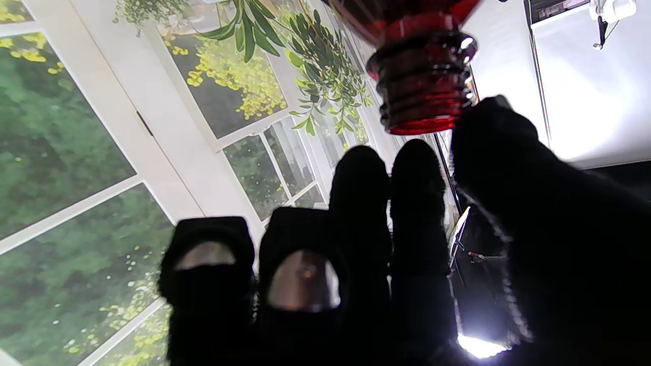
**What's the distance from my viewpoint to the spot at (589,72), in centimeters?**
238 centimeters

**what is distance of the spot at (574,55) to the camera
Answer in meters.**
2.37 meters

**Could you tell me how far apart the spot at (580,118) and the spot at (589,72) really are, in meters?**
0.44 meters

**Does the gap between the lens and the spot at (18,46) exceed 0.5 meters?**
Nope

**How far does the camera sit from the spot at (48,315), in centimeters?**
32 centimeters

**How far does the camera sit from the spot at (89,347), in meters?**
0.34 meters

